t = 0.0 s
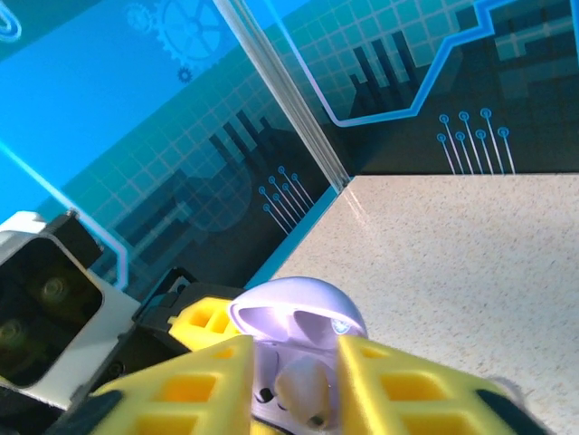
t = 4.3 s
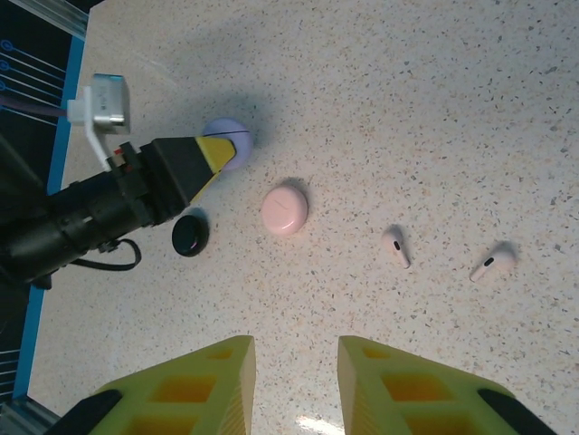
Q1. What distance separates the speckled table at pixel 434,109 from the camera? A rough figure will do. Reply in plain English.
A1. In this image, the depth of the speckled table at pixel 434,109 is roughly 12 in.

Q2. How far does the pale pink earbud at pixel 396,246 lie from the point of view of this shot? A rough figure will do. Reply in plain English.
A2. In camera coordinates, the pale pink earbud at pixel 396,246 has a depth of 11 in.

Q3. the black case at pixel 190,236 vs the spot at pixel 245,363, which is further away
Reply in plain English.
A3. Between the black case at pixel 190,236 and the spot at pixel 245,363, the one lying at greater depth is the black case at pixel 190,236.

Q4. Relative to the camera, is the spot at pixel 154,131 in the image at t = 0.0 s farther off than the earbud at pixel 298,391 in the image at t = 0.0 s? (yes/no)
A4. yes

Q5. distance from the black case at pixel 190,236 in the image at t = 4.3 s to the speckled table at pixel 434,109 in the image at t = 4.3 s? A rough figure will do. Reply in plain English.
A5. The vector from the black case at pixel 190,236 in the image at t = 4.3 s to the speckled table at pixel 434,109 in the image at t = 4.3 s has a length of 11 in.

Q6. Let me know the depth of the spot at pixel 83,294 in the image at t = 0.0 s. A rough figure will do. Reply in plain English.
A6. In camera coordinates, the spot at pixel 83,294 in the image at t = 0.0 s has a depth of 6 in.

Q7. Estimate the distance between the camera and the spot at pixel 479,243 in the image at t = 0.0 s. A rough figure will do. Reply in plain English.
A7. In camera coordinates, the spot at pixel 479,243 in the image at t = 0.0 s has a depth of 22 in.

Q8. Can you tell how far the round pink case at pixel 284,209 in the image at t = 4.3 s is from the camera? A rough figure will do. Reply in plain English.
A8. The depth at the round pink case at pixel 284,209 in the image at t = 4.3 s is 13 in.

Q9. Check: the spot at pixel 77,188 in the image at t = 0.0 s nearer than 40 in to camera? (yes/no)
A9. yes

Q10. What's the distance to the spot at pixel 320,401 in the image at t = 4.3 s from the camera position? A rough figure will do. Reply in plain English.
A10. The distance between the camera and the spot at pixel 320,401 in the image at t = 4.3 s comes out to 12 in.

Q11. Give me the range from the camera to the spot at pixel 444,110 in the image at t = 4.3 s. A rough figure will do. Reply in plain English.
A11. Seen from the camera, the spot at pixel 444,110 in the image at t = 4.3 s lies at a depth of 11 in.

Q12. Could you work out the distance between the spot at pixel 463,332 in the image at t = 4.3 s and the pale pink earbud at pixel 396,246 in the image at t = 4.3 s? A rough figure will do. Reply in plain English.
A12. As the crow flies, the spot at pixel 463,332 in the image at t = 4.3 s to the pale pink earbud at pixel 396,246 in the image at t = 4.3 s is 3 in.

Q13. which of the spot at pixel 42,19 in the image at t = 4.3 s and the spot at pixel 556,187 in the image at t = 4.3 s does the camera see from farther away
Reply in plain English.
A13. Out of the spot at pixel 42,19 in the image at t = 4.3 s and the spot at pixel 556,187 in the image at t = 4.3 s, the one further from the camera is the spot at pixel 42,19 in the image at t = 4.3 s.

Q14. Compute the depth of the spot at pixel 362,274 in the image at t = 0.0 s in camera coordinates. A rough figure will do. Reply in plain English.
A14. Measured from the camera, the spot at pixel 362,274 in the image at t = 0.0 s is 25 in away.

